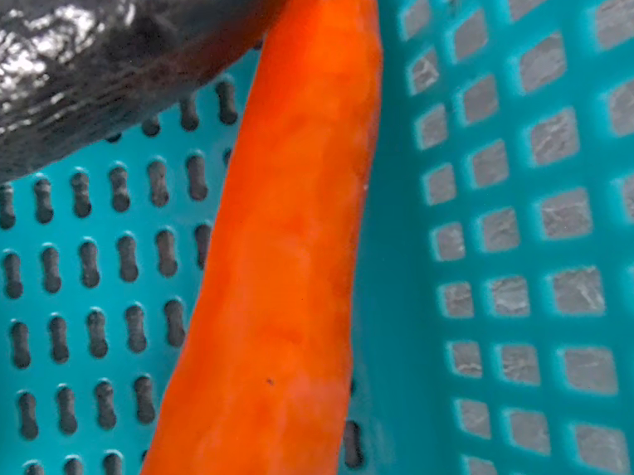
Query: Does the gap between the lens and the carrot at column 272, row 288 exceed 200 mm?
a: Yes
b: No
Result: b
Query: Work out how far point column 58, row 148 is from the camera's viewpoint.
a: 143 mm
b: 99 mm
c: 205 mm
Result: b
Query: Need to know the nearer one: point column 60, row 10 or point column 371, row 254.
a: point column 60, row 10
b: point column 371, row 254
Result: a
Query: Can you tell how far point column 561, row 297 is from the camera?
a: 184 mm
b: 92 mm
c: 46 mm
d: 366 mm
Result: b
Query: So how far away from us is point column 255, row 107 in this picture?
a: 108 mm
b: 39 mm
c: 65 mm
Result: a
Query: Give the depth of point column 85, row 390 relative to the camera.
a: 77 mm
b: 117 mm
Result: b
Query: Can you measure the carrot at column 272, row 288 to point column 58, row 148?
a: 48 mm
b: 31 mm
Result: a
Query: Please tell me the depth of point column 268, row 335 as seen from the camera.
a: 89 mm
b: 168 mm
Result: a
